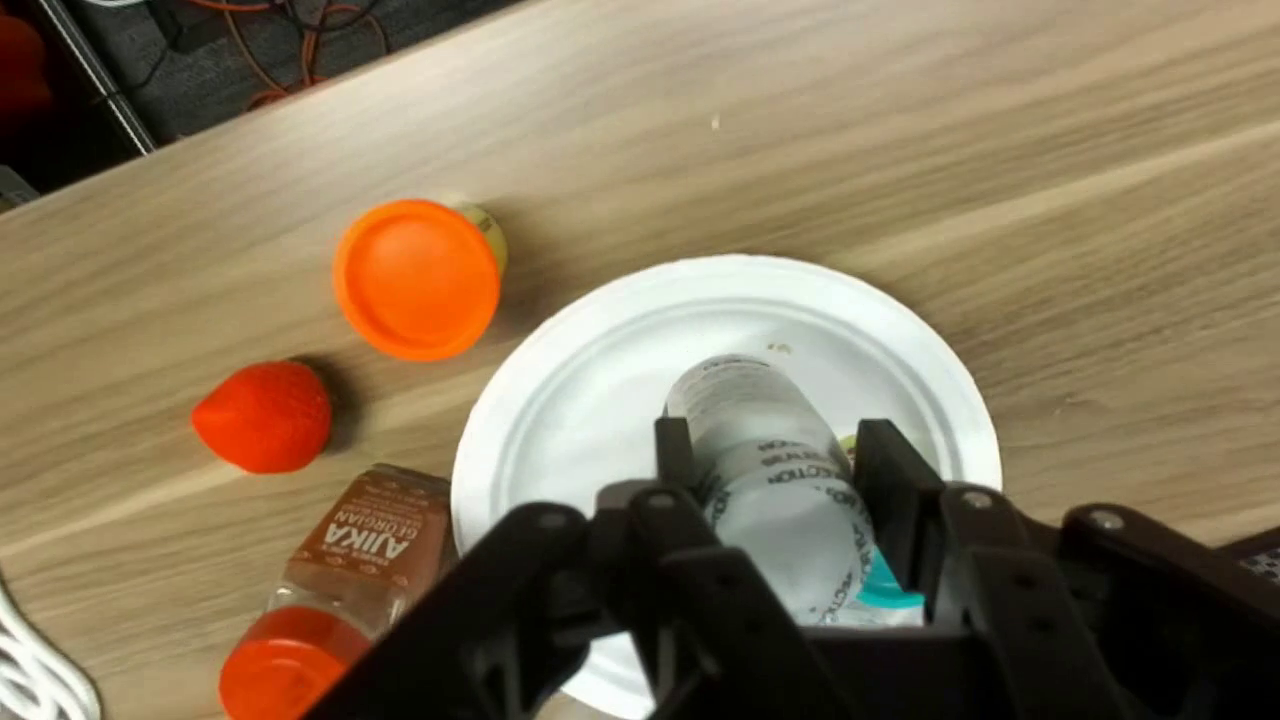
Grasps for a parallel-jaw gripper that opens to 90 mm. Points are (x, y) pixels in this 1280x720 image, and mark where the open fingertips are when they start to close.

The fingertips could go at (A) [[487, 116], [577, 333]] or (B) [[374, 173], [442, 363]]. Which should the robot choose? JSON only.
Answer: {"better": "B", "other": "slips"}

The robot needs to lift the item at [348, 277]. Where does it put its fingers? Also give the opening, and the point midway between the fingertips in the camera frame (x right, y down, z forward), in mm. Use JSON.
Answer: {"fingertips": [[373, 175], [507, 346]], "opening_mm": 73, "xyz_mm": [-70, -35, 256]}

